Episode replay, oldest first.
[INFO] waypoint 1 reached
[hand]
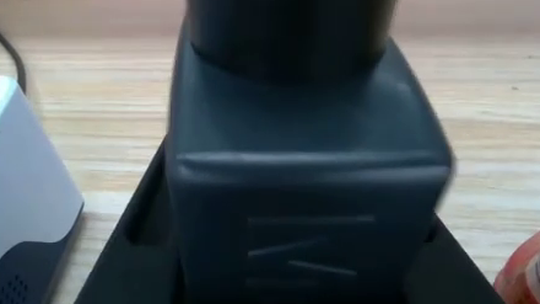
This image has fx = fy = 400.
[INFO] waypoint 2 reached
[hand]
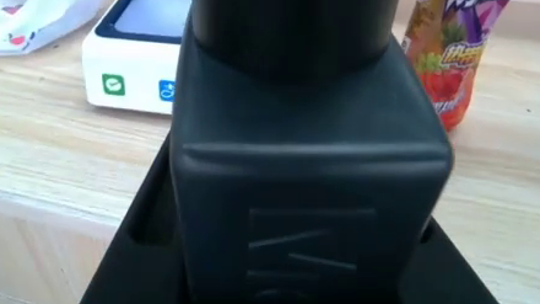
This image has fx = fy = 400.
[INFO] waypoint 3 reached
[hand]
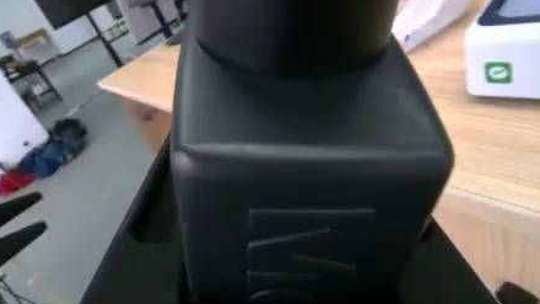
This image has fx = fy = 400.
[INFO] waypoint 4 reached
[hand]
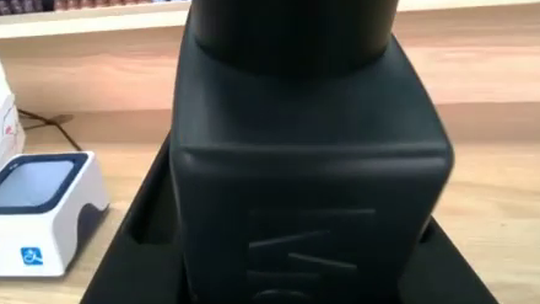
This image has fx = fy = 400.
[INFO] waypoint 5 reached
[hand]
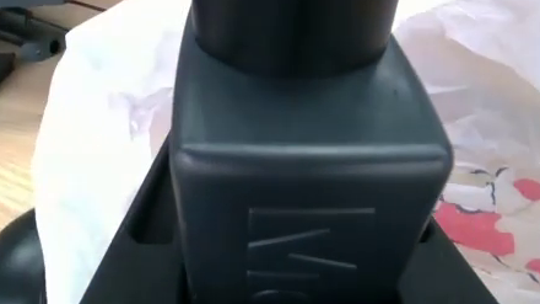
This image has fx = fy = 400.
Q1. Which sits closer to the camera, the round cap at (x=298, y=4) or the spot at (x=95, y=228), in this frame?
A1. round cap at (x=298, y=4)

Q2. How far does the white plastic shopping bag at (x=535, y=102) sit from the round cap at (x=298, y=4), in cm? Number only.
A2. 20.4

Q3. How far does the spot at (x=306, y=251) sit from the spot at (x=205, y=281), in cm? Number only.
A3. 1.8

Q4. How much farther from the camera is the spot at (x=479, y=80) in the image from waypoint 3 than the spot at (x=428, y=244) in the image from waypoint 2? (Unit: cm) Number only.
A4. 25.2

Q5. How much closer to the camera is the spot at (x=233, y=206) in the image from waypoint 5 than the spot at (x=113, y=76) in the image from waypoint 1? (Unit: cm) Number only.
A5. 19.9

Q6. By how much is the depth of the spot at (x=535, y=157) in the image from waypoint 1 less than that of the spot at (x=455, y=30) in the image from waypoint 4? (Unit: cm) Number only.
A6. 37.0

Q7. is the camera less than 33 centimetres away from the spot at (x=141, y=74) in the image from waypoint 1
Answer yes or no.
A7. yes

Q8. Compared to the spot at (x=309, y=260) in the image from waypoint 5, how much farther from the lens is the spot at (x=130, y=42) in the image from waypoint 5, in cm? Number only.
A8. 8.0

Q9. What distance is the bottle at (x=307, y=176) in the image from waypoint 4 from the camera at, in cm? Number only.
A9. 5.3

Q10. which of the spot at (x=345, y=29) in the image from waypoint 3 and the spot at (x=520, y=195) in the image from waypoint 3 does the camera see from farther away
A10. spot at (x=520, y=195) in the image from waypoint 3

